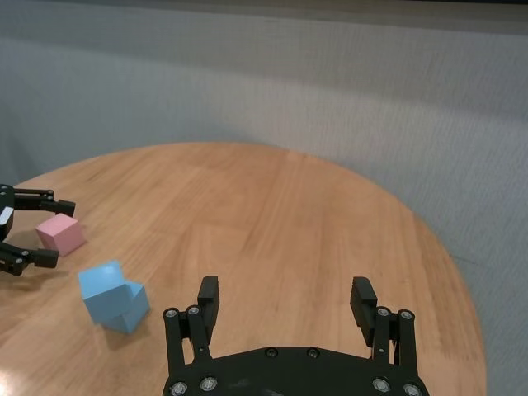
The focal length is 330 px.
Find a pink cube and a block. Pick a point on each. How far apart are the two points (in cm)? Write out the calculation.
Pink cube: at (59, 233), depth ≈ 33.7 cm
Block: at (107, 294), depth ≈ 24.0 cm
Offset in the image plane ≈ 10.4 cm
Depth offset = 33.7 − 24.0 = 9.7 cm
Total distance = √(offset in the image plane² + depth offset²) = √(10.4² + 9.7²) = 14.2 cm
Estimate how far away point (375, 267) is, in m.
0.34
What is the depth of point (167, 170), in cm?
51.9
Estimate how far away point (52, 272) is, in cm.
33.1
